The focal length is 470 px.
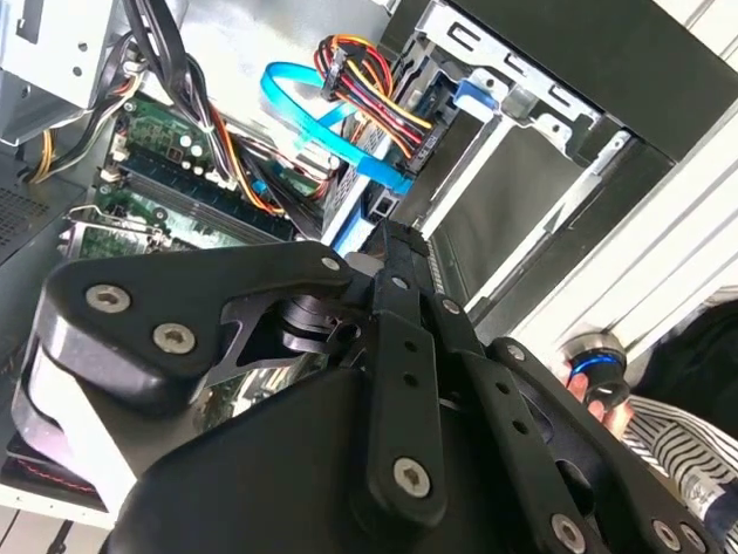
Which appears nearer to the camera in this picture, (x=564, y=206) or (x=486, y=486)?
(x=486, y=486)

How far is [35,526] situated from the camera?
1.260 metres

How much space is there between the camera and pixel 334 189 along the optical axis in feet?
0.931

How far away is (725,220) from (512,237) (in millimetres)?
269

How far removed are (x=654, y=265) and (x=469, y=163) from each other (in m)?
0.319

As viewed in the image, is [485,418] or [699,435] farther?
[699,435]

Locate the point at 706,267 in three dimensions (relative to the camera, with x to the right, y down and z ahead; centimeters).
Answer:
(31.8, -0.9, 43.5)

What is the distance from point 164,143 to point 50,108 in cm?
11.4

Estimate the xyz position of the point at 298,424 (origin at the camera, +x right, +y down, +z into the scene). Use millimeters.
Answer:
(-11, 23, 71)

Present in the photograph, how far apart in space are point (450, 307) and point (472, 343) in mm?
16

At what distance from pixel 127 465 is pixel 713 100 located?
0.722ft

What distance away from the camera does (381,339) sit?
0.089 m

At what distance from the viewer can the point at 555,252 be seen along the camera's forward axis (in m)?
0.213

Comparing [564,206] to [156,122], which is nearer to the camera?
[564,206]

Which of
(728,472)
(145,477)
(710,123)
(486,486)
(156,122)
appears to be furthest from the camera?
(728,472)

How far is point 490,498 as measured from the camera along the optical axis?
0.075 meters

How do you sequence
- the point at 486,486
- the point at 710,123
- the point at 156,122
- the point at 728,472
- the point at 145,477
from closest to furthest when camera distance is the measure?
the point at 145,477
the point at 486,486
the point at 710,123
the point at 156,122
the point at 728,472

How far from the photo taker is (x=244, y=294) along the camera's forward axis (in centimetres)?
8.9

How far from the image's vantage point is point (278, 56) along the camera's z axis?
0.324 meters

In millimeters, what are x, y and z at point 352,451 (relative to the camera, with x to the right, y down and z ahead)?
(-3, 26, 70)

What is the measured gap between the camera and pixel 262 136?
0.301m

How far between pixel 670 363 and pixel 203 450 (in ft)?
2.944

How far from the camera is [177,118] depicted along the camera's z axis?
1.075ft
